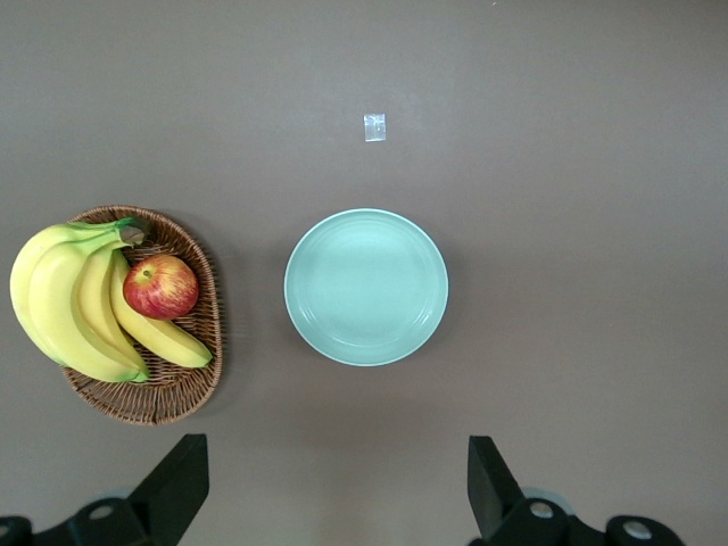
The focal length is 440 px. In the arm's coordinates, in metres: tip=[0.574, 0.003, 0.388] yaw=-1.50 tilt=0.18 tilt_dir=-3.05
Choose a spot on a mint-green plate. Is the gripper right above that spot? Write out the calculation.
Mint-green plate: pixel (365, 284)
Going straight down, the gripper lands at: (357, 245)
Offset right in the picture ≈ 0.008 m
Offset up in the picture ≈ -0.051 m
Picture right, in the arm's axes = (cos(yaw), sin(yaw)) = (cos(-1.50), sin(-1.50)) = (0.071, -0.997)
Picture up, in the arm's axes = (-sin(yaw), cos(yaw)) = (0.997, 0.071)
Move = offset right × picture right + offset up × picture up = 0.008 × (0.071, -0.997) + (-0.051) × (0.997, 0.071) = (-0.050, -0.012) m
Goal = tip + move = (0.574, 0.003) + (-0.050, -0.012) = (0.524, -0.009) m
Length of the move = √((-0.050)² + (-0.012)²) = 0.051 m
Lined up (within 0.02 m)? 0.051 ≥ 0.02, so no
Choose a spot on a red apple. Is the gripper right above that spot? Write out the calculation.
Red apple: pixel (160, 284)
Going straight down, the gripper lands at: (357, 245)
Offset right in the picture ≈ -0.214 m
Offset up in the picture ≈ -0.025 m
Picture right, in the arm's axes = (cos(yaw), sin(yaw)) = (cos(-1.50), sin(-1.50)) = (0.071, -0.997)
Picture up, in the arm's axes = (-sin(yaw), cos(yaw)) = (0.997, 0.071)
Move = offset right × picture right + offset up × picture up = -0.214 × (0.071, -0.997) + (-0.025) × (0.997, 0.071) = (-0.040, 0.212) m
Goal = tip + move = (0.574, 0.003) + (-0.040, 0.212) = (0.534, 0.215) m
Length of the move = √((-0.040)² + 0.212²) = 0.216 m
Lined up (within 0.02 m)? 0.216 ≥ 0.02, so no
